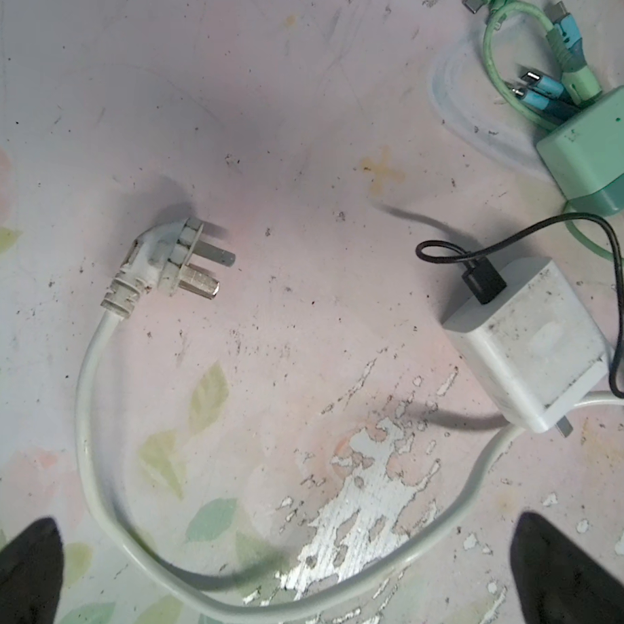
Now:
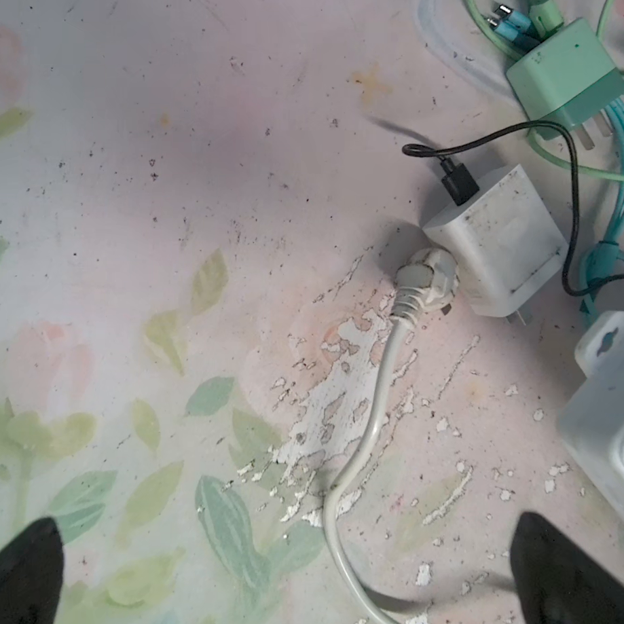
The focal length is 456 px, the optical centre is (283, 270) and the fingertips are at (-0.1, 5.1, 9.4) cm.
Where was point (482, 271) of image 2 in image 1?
[512, 384]
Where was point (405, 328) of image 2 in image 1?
[425, 437]
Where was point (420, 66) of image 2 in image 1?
[436, 145]
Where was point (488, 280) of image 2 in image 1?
[519, 393]
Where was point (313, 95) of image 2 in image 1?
[317, 188]
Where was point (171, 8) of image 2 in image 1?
[162, 108]
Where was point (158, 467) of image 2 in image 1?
[158, 597]
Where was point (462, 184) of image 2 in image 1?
[485, 280]
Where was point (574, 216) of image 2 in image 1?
[619, 311]
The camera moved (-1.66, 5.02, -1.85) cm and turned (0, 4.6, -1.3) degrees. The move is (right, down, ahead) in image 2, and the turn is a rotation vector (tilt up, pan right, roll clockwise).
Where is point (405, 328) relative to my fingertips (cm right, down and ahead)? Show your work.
Match in image 1: (425, 437)
Lens distortion: small
Corrected for the turn = (425, 437) rotated by (0, -4.6, 1.3) degrees = (382, 436)
Shift in y = 436 - 328 = 108 px
Pixels from centre = 436 - 270 = 166 px
Depth = (focal length · move down - pixels from centre · move ahead) / shift = (456 · 5.02 - 166 · (-1.85)) / 108 = (2289.12 - (-307.1)) / 108 = 2596.22 / 108 = 24.0 cm
Right of the camera ≈ 6.4 cm
Down from the camera ≈ 2.9 cm
From the fingertips = (right, down, depth) - fingertips = (6.4, 2.9, 24.0) - (-0.1, 5.1, 9.4) = (6.5, -2.2, 14.6) cm
Between the fingers? no
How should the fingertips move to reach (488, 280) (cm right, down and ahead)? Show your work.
Match in image 1: (519, 393)
Lens distortion: small
Corrected for the turn = (519, 393) rotated by (0, -4.6, 1.3) degrees = (472, 393)
Shift in y = 393 - 280 = 113 px
Pixels from centre = 393 - 270 = 123 px
Depth = (focal length · move down - pixels from centre · move ahead) / shift = (456 · 5.02 - 123 · (-1.85)) / 113 = (2289.12 - (-227.55)) / 113 = 2516.67 / 113 = 22.3 cm
Right of the camera = (x - centre x) · depth / focal length = (488 - 283) · 22.3 / 456 = 10.0 cm
Down from the camera = (y - centre y) · depth / focal length = (280 - 270) · 22.3 / 456 = 0.5 cm
From the fingertips = (right, down, depth) - fingertips = (10.0, 0.5, 22.3) - (-0.1, 5.1, 9.4) = (10.1, -4.6, 12.9) cm
Between the fingers? no
